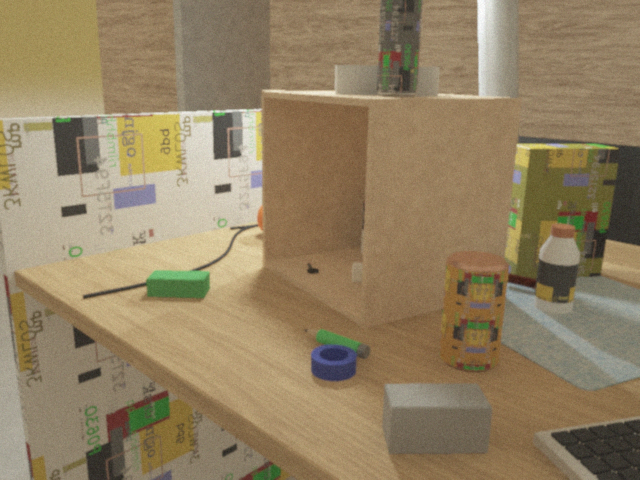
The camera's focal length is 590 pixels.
What's the depth of the block at pixel (178,284) in this frame (cm)? No need to be exact.
About 84 cm.

What's the depth of the marker at pixel (339,340) in this frame (cm)? No need to be exact.
About 69 cm.

What's the depth of point (531,28) in this frame (cm)? No need to be exact.
About 372 cm.

What's the depth of point (407,417) in this frame (cm)? No need to be exact.
About 50 cm.

What's the depth of point (511,265) in this frame (cm)? No need to be exact.
About 96 cm.

